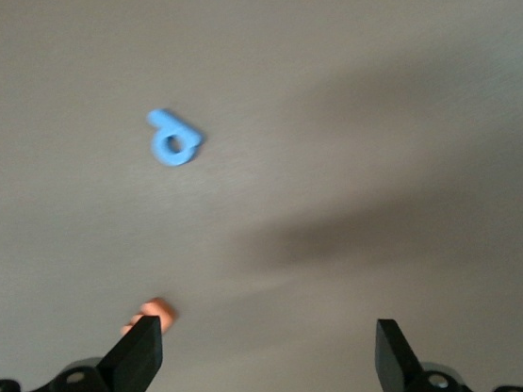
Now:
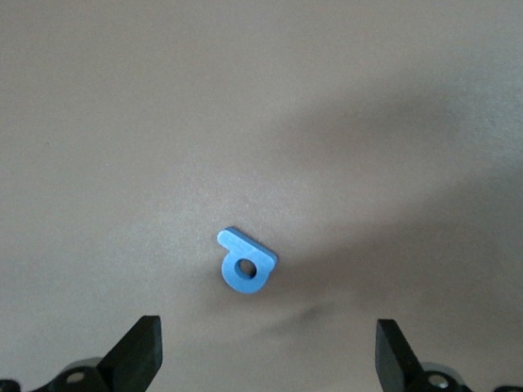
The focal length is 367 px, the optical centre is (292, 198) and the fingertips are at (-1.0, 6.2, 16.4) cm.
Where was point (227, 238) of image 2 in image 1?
[158, 117]
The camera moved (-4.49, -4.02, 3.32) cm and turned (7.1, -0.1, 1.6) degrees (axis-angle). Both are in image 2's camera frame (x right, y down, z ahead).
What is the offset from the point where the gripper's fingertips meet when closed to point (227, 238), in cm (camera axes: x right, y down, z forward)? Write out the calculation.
Same point in image 1: (158, 117)
Lens distortion: small
With the camera's turn undone = (158, 117) rotated by (-7.1, 0.1, -1.6) degrees = (160, 167)
Disparity in y = 167 - 238 = -71 px
Pixels from centre = 167 - 198 = -31 px
Depth = (focal length × move down - pixels from centre × move ahead) / disparity = (367 × (-4.02) - (-31) × 3.32) / (-71) = (-1475.34 - (-102.92)) / (-71) = -1372.42 / (-71) = 19.3 cm
Right of the camera = (x - centre x) × depth / focal length = (227 - 292) × 19.3 / 367 = -3.4 cm
Down from the camera = (y - centre y) × depth / focal length = (238 - 198) × 19.3 / 367 = 2.1 cm
From the fingertips = (right, down, depth) - fingertips = (-3.4, 2.1, 19.3) - (-1.0, 6.2, 16.4) = (-2.4, -4.1, 2.9) cm
Would the fingertips close on that exact spot? no
